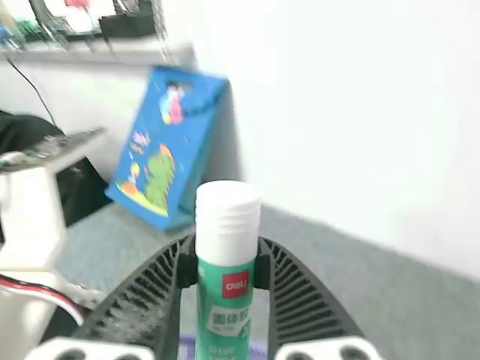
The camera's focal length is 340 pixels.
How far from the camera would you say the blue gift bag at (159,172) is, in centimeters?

Roughly 57.9 centimeters.

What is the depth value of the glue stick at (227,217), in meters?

The glue stick at (227,217) sits about 0.108 meters away.

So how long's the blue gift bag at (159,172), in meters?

0.265 meters end to end.

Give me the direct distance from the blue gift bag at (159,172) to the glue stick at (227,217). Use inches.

Roughly 19.4 inches in a straight line.

